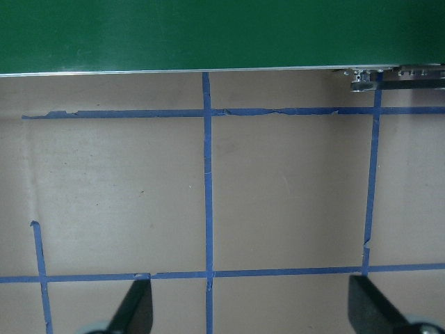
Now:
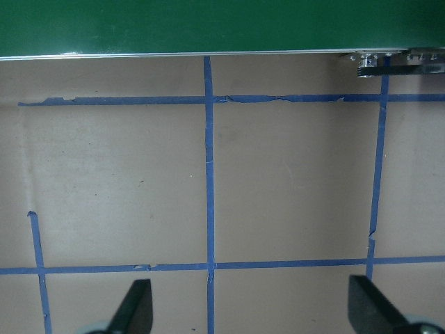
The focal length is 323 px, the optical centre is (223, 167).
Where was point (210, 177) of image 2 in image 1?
[208, 188]
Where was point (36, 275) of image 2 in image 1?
[38, 283]
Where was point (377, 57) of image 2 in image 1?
[370, 73]
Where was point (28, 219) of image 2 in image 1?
[31, 229]
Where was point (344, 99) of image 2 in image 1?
[338, 112]
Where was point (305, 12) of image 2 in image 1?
[300, 30]
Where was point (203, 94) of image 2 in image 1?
[201, 107]
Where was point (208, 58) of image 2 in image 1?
[207, 73]
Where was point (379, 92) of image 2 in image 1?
[372, 105]
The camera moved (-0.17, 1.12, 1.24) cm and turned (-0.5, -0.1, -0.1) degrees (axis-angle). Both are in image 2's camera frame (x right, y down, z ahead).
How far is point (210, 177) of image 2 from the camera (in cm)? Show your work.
Match in image 1: (208, 188)
Lens distortion: small
Without the rotation = (208, 188) rotated by (0.5, 0.1, 0.1) degrees = (209, 185)
Disparity in y = 185 - 177 = 8 px, too small to triangulate
Estimated depth ≈ 45.8 cm
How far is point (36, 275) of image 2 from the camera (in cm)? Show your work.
Match in image 1: (38, 283)
Lens distortion: small
Without the rotation = (38, 283) rotated by (0.5, 0.1, 0.1) degrees = (39, 279)
Disparity in y = 279 - 275 = 4 px, too small to triangulate
Estimated depth ≈ 47.6 cm
